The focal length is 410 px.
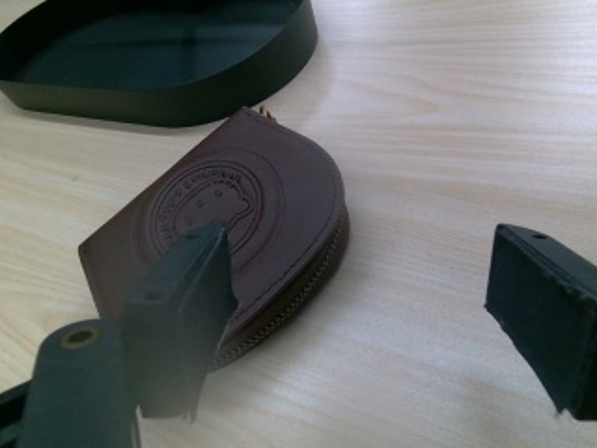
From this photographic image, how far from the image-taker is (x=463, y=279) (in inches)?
6.00

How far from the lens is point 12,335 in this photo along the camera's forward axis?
0.199 metres

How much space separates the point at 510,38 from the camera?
0.226 meters

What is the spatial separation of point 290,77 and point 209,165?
0.111 metres

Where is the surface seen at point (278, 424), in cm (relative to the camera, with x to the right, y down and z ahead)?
(-0.7, 7.0, 14.1)

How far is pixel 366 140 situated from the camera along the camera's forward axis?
0.211 metres

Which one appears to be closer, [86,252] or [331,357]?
[331,357]

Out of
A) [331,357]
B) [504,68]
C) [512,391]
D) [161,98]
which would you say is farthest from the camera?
[161,98]

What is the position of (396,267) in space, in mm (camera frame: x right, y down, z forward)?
(40, 18, 164)

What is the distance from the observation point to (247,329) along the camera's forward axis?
5.67 inches

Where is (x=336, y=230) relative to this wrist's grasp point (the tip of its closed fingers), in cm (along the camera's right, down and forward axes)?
(-0.1, -0.4, 4.4)

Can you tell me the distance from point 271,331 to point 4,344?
134 mm

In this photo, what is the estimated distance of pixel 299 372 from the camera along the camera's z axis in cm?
15.0

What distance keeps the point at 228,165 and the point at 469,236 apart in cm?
10.5

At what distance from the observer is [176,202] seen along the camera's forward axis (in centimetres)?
17.4

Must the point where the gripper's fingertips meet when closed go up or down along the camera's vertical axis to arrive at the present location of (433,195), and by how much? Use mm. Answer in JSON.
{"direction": "up", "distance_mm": 19}

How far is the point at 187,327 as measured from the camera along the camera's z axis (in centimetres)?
7.3

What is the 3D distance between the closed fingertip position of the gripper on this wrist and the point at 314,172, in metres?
0.058

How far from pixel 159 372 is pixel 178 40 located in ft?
1.064

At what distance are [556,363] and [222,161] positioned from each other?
0.143 m

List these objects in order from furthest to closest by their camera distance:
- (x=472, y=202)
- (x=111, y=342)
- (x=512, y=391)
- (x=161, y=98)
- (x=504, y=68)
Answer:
(x=161, y=98)
(x=504, y=68)
(x=472, y=202)
(x=512, y=391)
(x=111, y=342)

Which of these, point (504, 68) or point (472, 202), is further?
point (504, 68)

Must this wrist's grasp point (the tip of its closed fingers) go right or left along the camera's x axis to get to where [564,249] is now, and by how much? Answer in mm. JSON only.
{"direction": "right", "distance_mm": 38}

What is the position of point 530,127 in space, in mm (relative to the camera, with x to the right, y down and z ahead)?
(110, -46, 185)

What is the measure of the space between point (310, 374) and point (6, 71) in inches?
15.24

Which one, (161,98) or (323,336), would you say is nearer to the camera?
(323,336)

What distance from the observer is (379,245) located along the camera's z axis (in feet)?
0.564
